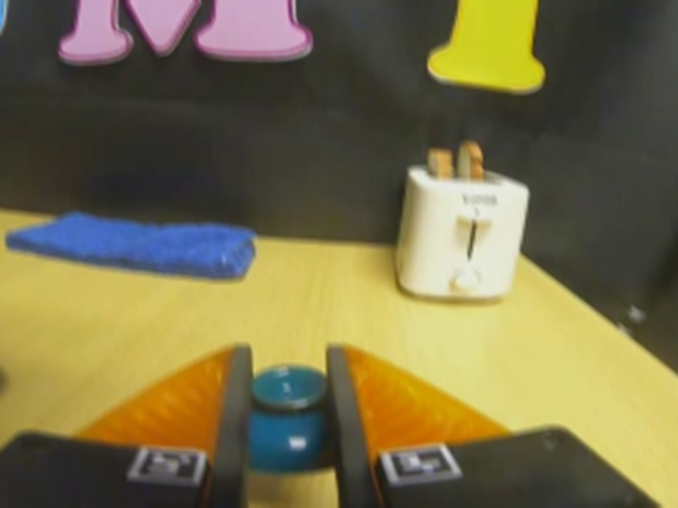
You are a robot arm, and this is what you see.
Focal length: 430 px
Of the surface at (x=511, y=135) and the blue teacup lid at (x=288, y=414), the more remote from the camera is the surface at (x=511, y=135).
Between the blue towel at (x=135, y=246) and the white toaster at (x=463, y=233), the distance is 40 centimeters.
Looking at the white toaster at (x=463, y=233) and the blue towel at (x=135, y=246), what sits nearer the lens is the white toaster.
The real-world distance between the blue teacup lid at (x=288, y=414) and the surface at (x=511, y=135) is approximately 57 centimeters.
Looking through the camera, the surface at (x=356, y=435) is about 9 centimeters away.
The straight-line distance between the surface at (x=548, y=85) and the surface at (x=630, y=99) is 18 centimeters.
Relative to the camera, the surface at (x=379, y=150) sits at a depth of 58 centimeters.
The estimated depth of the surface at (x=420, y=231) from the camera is 44 centimeters.
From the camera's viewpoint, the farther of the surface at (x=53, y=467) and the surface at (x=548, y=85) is the surface at (x=548, y=85).
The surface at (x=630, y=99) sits 52 centimeters from the camera.
